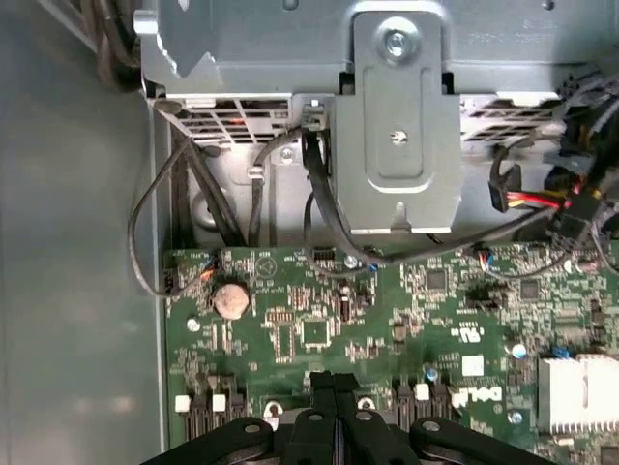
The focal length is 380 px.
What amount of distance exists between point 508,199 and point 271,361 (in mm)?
160

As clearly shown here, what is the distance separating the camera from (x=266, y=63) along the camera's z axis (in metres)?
0.145

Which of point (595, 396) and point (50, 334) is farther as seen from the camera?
point (595, 396)

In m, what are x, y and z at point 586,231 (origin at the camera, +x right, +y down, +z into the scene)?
(0.105, -0.002, 0.143)

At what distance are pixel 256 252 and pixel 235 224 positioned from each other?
0.081ft

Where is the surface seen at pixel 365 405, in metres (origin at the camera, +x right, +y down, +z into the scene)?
(0.034, 0.102, 0.231)

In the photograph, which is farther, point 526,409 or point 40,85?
point 526,409

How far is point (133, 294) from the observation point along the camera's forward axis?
190mm

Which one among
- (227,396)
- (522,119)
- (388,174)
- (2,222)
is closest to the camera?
(2,222)

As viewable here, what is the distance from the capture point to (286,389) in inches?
9.03

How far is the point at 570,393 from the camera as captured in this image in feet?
0.737

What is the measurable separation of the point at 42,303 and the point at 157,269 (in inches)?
3.77

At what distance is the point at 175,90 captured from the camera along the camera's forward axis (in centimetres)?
14.4

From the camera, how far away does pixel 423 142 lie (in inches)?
5.74

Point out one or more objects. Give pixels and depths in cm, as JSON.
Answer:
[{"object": "grey metal bracket", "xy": [402, 125], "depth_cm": 14.5}, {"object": "round coin battery", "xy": [230, 299], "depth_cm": 22.1}]

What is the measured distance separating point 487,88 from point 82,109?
160mm

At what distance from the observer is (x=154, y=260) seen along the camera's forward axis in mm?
216

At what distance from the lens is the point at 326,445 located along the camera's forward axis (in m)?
0.090
